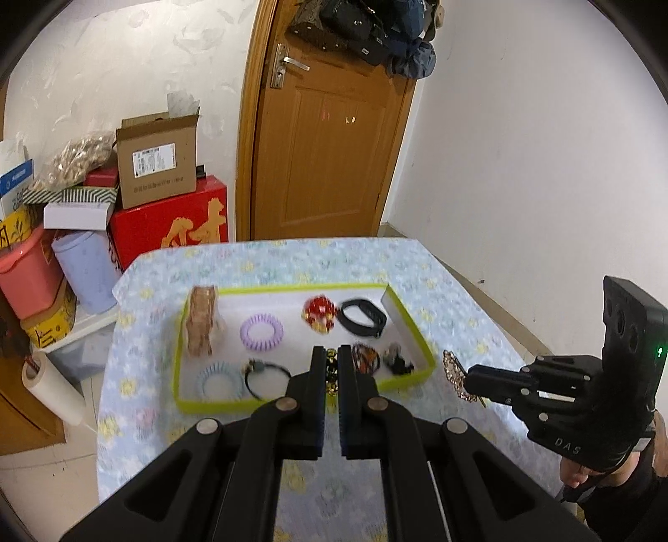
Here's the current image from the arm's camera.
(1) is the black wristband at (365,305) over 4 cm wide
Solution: Yes
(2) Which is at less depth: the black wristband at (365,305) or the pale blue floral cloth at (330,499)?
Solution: The pale blue floral cloth
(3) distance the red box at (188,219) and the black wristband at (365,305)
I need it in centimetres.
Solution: Approx. 65.8 cm
